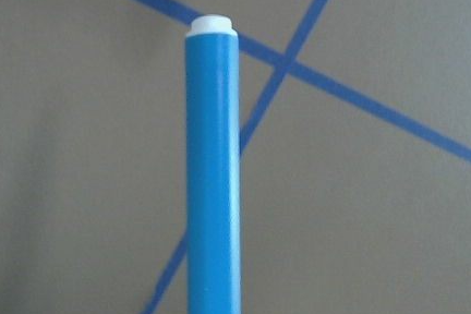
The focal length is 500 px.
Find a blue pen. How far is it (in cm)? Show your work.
Position in the image: (210, 39)
Opposite edges: (188, 198), (238, 197)
Size in the image = sqrt((238 - 188)^2 + (198 - 197)^2) = 50 px
Real size: about 1.4 cm
Distance = focal length * real size / size in the image = 500 * 1.4 / 50 = 14.0 cm
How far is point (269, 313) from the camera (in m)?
0.402
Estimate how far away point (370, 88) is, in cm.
35.7
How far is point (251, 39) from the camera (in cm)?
31.5
